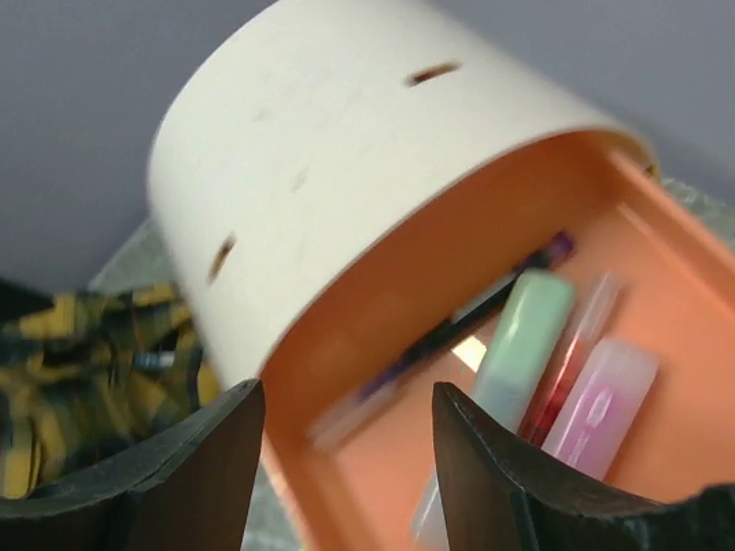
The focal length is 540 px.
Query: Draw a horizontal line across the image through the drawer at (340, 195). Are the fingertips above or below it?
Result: below
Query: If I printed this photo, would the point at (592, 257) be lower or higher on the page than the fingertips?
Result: higher
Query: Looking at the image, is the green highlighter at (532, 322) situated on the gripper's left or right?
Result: right
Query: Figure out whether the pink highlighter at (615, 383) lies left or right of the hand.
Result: right
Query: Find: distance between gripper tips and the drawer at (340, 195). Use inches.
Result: 3.1 in
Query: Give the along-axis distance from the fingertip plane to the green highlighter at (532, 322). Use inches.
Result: 2.1 in
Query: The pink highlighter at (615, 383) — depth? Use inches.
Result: 7.8 in
